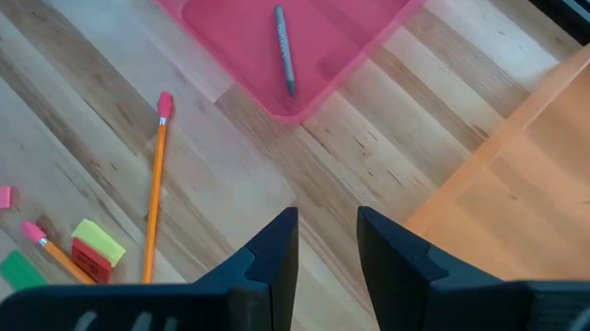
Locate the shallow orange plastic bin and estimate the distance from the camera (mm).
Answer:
(524, 176), 267 mm

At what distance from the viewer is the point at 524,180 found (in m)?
0.267

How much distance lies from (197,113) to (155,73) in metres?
0.060

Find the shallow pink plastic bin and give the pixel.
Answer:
[277, 61]

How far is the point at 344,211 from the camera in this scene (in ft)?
0.902

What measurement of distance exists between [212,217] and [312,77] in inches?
6.23

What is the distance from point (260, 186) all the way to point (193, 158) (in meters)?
0.069

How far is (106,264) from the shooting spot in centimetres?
27.7

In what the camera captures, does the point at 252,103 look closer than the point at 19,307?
No

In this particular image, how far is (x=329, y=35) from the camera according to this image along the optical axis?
0.289m

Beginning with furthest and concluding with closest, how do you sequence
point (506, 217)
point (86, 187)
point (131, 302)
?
point (86, 187) > point (506, 217) > point (131, 302)

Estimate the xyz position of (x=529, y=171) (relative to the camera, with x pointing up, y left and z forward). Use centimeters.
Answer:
(-0.6, -21.0, 26.7)

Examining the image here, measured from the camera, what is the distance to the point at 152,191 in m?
0.285

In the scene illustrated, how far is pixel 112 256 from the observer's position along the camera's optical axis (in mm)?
284

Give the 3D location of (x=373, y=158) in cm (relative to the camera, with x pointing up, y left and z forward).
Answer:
(0.6, -7.2, 27.7)

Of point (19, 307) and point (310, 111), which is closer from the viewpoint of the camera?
point (19, 307)

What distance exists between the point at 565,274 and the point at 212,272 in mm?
328

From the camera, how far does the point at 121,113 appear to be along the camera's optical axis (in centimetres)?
30.0

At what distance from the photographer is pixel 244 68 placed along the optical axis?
293 millimetres
